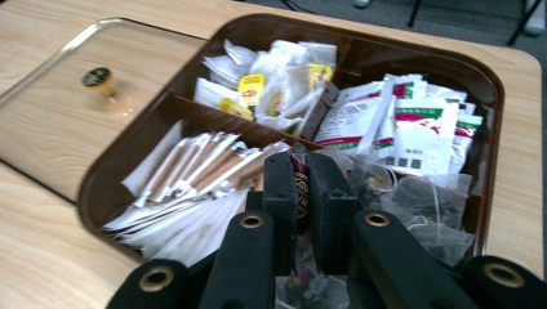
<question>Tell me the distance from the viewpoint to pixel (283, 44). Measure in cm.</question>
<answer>That's 28.6 cm.</answer>
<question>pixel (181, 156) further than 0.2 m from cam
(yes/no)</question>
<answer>Yes</answer>
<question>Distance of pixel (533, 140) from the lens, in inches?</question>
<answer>9.9 in.</answer>
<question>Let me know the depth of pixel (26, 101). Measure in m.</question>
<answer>The camera is 0.347 m from pixel (26, 101).</answer>
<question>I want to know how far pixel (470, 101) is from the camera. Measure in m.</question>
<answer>Roughly 0.241 m.</answer>
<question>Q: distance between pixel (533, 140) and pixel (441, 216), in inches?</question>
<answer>They're about 6.3 in apart.</answer>
